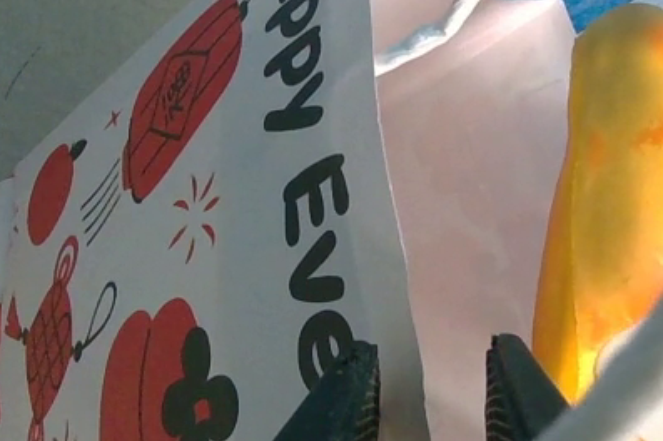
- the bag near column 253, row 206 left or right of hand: Left
